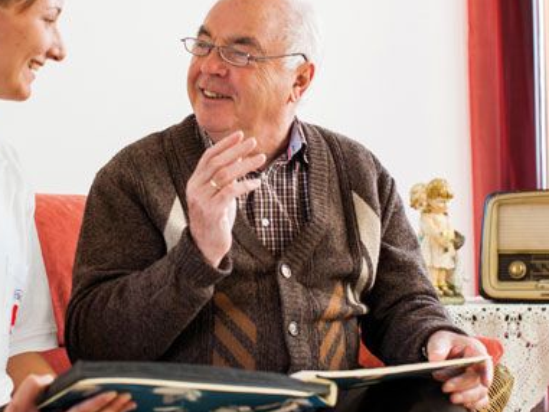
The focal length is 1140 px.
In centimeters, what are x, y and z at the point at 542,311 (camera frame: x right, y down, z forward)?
(56, 22, 243)

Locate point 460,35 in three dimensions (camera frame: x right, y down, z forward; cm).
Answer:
(57, -52, 351)

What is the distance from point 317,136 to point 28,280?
1.97 ft

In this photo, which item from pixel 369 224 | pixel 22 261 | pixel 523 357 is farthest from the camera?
pixel 523 357

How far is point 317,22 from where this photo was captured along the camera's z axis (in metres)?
2.03

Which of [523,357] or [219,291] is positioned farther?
[523,357]

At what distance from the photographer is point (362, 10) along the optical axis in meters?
3.29

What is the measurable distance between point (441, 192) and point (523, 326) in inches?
15.5

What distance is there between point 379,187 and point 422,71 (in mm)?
1489

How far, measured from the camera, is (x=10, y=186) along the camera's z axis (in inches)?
64.1

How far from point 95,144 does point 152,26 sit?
1.10 feet

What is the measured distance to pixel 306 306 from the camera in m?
1.80

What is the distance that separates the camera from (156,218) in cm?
181

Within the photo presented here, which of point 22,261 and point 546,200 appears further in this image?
point 546,200

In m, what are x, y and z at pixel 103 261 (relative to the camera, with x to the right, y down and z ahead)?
(-0.27, 0.09, 1.79)

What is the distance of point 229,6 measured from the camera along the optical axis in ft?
6.33

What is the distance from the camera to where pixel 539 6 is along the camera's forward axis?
139 inches

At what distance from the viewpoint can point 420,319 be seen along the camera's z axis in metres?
1.85

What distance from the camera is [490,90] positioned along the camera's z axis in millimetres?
3520

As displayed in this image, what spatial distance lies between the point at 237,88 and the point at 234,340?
0.42 meters

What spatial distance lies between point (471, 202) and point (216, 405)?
2.29 meters

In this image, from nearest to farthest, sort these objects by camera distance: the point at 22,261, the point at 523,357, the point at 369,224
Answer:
the point at 22,261
the point at 369,224
the point at 523,357

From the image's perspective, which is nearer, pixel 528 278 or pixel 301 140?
pixel 301 140
